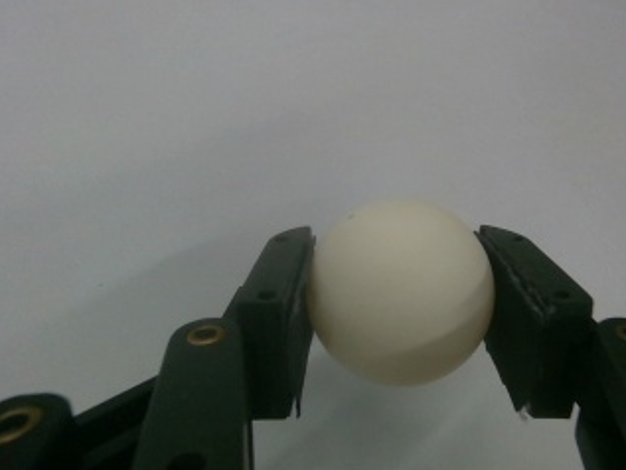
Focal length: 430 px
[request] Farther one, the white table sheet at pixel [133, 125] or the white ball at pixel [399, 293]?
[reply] the white table sheet
